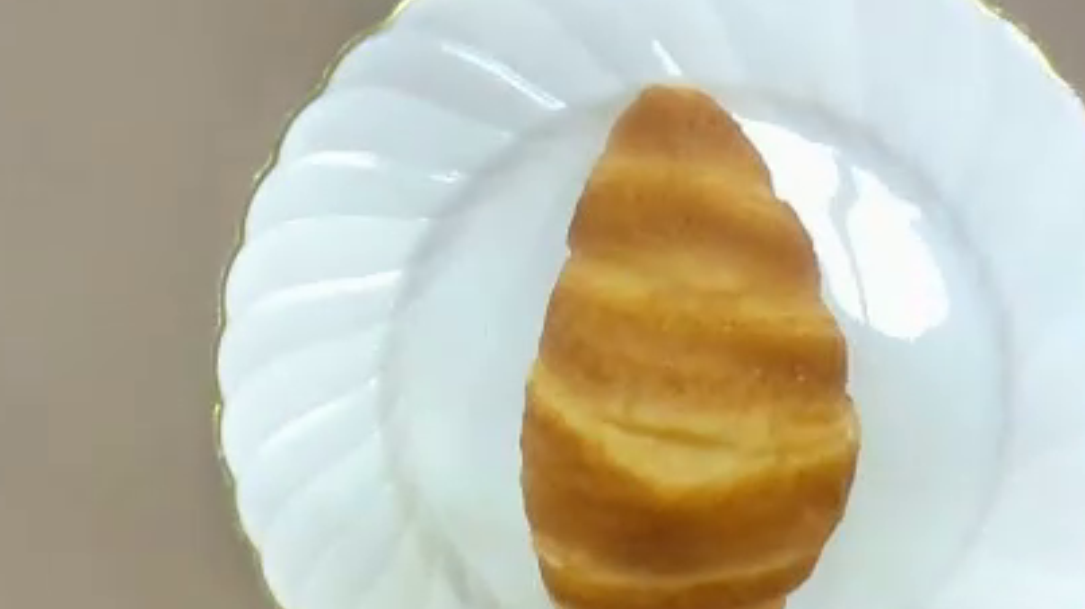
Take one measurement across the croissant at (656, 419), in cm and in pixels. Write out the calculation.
True size ≈ 6.8 cm
Endpoints: (529, 388), (855, 469)
Size in pixels = √((855 − 529)² + (469 − 388)²) = 336 px
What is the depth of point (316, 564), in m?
0.232
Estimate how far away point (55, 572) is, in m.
0.259
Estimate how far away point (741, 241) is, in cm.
18.3
